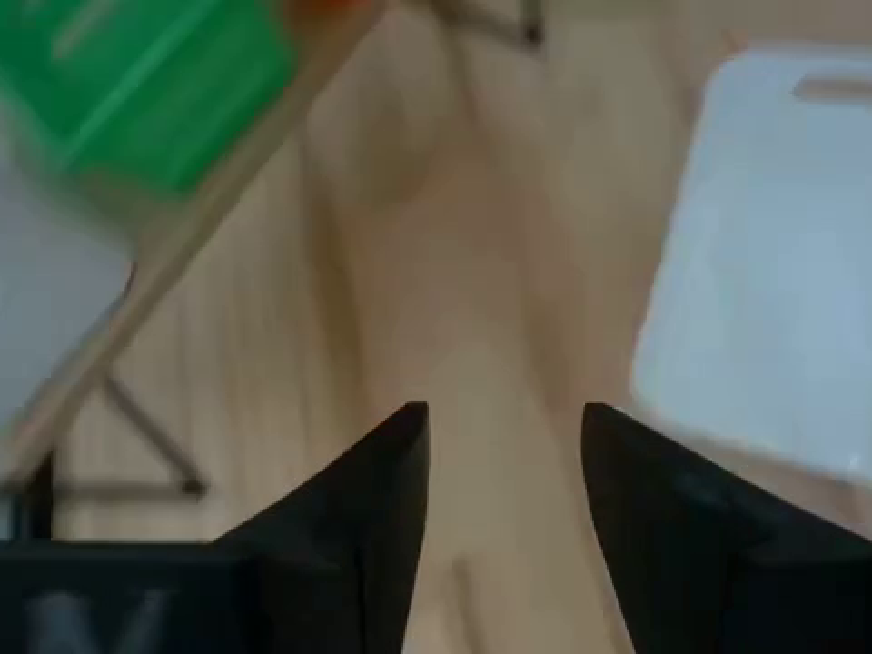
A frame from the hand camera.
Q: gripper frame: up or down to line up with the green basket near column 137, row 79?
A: Up.
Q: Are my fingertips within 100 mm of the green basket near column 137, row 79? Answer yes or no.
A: No.
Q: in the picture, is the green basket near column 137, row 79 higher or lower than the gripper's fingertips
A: Higher.
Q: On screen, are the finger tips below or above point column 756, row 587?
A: Above.
